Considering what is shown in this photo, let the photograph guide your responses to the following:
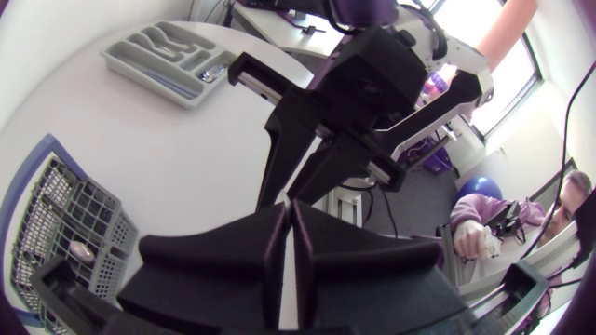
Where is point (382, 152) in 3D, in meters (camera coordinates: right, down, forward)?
(0.071, 0.000, 0.150)

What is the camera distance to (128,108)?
37.0 centimetres

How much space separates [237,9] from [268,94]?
1.216 m

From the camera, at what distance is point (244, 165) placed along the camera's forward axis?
428 mm

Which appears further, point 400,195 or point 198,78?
point 400,195

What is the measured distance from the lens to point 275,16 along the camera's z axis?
3.726 feet

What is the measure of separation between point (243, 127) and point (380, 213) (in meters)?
1.426

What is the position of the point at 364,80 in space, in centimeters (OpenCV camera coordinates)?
(4.0, -3.8, 10.3)

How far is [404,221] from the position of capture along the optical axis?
5.137 ft

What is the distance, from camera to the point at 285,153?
129 mm

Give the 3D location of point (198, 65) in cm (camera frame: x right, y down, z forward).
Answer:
(-24.0, -22.9, 49.1)

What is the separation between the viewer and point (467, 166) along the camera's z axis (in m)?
2.469

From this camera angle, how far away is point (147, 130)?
0.367 metres

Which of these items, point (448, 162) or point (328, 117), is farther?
point (448, 162)

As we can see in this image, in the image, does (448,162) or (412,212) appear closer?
(412,212)

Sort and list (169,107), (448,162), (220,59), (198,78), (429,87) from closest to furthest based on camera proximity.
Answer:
(169,107) < (198,78) < (220,59) < (429,87) < (448,162)

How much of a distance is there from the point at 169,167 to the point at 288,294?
31.5 cm

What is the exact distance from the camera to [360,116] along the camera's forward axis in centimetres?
13.4

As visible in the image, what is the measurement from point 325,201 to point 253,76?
1.190ft

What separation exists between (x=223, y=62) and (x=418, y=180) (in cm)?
228.5

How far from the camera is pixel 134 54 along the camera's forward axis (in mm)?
427

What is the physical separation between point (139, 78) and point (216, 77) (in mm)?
214

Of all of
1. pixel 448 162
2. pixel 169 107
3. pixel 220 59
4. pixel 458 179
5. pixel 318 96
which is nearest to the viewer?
pixel 318 96
